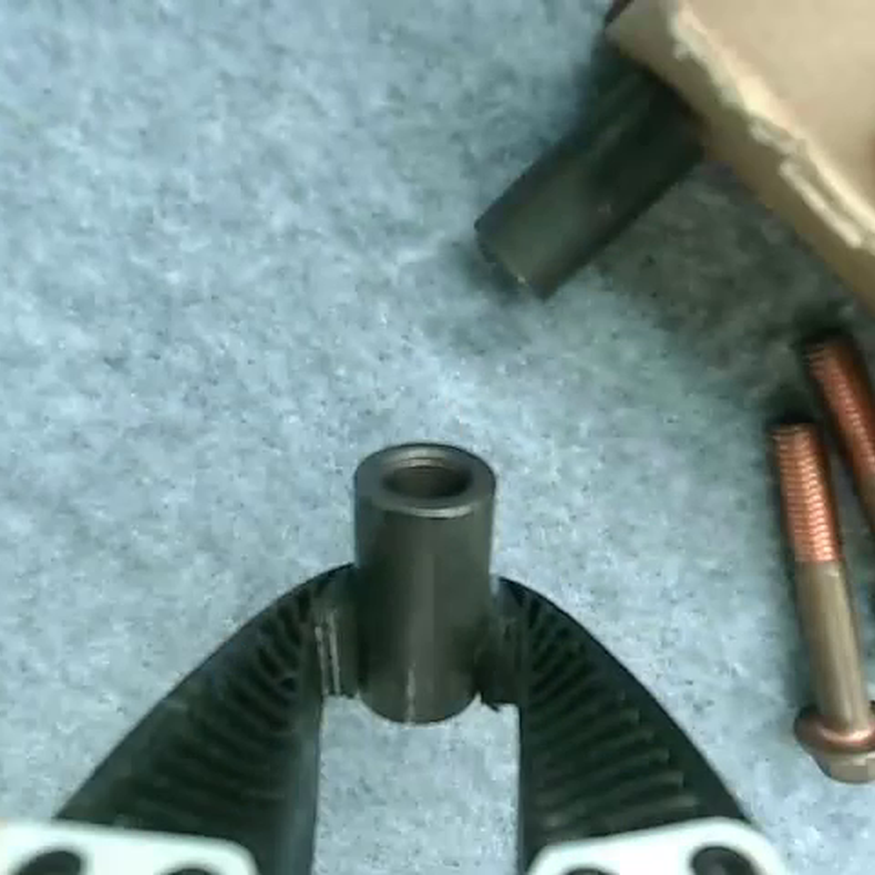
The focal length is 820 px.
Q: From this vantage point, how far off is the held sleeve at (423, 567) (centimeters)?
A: Estimated at 10.5 cm.
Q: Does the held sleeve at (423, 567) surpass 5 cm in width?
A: No.
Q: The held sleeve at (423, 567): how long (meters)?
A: Roughly 0.039 m.
